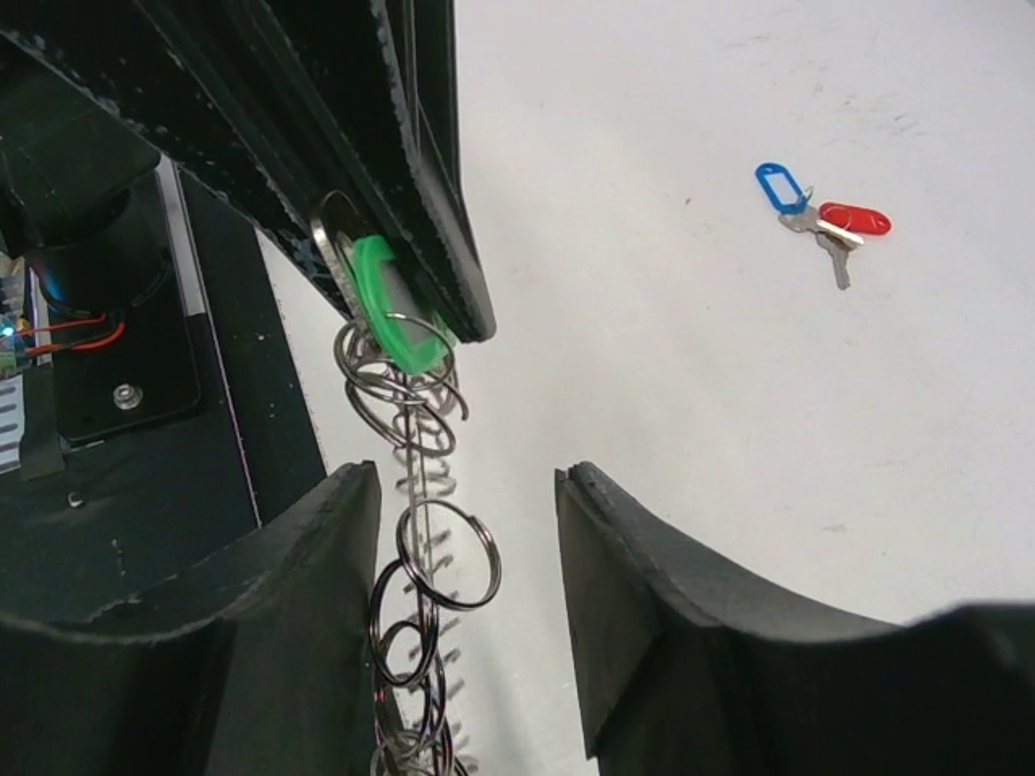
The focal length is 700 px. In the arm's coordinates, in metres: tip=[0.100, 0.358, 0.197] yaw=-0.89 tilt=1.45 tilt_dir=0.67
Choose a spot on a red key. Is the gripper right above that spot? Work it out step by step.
Red key: at (859, 219)
Going straight down, the gripper lands at: (458, 662)
Gap right in the image ≈ 0.260 m
Gap up in the image ≈ 0.275 m
Image right, in the arm's axes = (cos(yaw), sin(yaw)) = (cos(-0.89), sin(-0.89)) = (0.629, -0.777)
Image up, in the arm's axes = (-sin(yaw), cos(yaw)) = (0.777, 0.629)
Move = gap right * image right + gap up * image up = 0.260 * (0.629, -0.777) + 0.275 * (0.777, 0.629) = (0.377, -0.029) m
Target = tip + move = (0.100, 0.358) + (0.377, -0.029) = (0.477, 0.329) m
Distance to move = sqrt(0.377^2 + (-0.029)^2) = 0.378 m
Lined up (within 0.02 m)? 0.378 >= 0.02, so no
